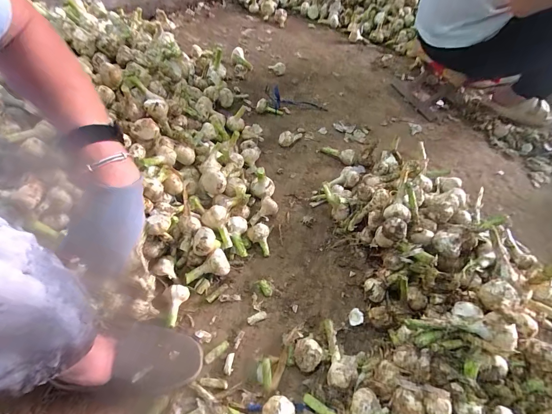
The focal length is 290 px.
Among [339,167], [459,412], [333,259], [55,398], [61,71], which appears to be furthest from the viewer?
[339,167]

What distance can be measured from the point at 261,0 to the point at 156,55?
0.888 metres

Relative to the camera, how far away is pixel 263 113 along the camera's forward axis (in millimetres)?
970

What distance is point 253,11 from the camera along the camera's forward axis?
138.6cm

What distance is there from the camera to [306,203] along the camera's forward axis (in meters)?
0.799

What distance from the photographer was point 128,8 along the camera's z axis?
1141 mm

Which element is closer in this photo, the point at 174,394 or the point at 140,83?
the point at 174,394

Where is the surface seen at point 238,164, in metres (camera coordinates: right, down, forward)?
(-0.103, -0.115, 0.783)

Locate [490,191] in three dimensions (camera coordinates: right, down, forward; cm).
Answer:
(66.1, -4.7, 88.6)

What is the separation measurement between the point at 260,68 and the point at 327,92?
0.980 ft

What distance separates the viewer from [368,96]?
41.76 inches

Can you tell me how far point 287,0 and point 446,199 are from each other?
1.366 metres

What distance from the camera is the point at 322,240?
737mm

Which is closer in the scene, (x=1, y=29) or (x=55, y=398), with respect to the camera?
(x=1, y=29)

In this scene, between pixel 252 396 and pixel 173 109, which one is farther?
pixel 173 109

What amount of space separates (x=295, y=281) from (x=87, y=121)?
503mm

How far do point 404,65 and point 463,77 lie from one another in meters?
0.329

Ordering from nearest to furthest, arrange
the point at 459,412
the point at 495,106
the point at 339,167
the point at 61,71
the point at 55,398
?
the point at 61,71 → the point at 459,412 → the point at 55,398 → the point at 339,167 → the point at 495,106

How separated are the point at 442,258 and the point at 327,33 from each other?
1.179 metres

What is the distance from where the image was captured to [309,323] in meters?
0.607

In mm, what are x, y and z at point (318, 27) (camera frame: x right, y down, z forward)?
(204, -858, 1376)

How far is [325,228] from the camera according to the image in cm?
74.7

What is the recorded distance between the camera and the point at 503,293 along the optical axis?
19.64 inches
